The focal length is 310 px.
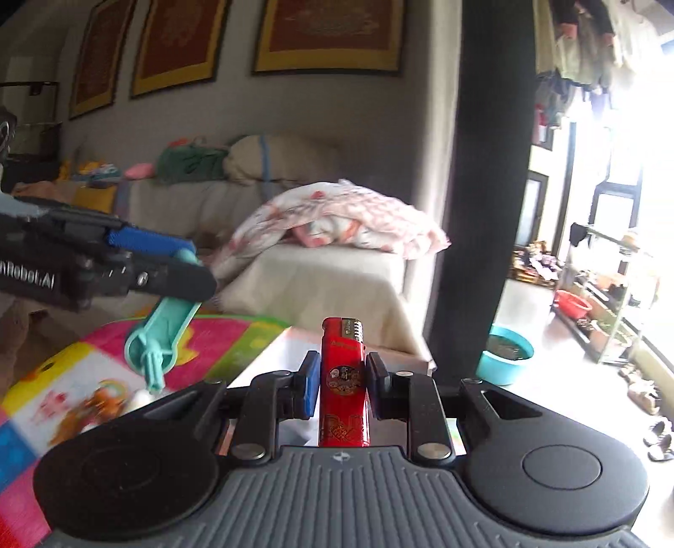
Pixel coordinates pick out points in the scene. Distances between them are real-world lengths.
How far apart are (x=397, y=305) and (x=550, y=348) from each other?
5.608 feet

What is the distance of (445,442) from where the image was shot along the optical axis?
5.8 cm

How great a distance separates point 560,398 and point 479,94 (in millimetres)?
1371

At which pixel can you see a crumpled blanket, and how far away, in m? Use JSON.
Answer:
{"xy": [337, 224], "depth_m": 0.543}

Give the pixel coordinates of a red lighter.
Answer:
(343, 388)

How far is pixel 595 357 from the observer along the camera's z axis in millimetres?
1475

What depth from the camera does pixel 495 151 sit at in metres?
0.807

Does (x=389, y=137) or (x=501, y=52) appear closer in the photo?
(x=501, y=52)

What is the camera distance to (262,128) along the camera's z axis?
125.4 centimetres

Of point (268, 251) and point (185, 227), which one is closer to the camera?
point (268, 251)

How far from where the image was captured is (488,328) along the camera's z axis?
1.053 meters

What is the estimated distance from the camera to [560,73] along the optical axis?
39.11 inches

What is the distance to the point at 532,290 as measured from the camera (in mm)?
2615

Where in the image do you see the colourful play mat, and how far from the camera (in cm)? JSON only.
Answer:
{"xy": [84, 380], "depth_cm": 31.3}

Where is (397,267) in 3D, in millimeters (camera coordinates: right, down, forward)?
(100, -30, 551)

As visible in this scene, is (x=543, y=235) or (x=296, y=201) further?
(x=543, y=235)

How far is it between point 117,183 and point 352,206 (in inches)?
56.85

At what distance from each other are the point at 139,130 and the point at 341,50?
4.066 ft

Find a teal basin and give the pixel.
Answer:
(506, 352)

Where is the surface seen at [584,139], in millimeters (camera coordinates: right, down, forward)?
(2575, -1535, 2311)

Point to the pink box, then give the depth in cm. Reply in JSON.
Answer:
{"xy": [270, 358], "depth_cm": 37.5}

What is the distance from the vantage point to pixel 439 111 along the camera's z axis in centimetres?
69.1
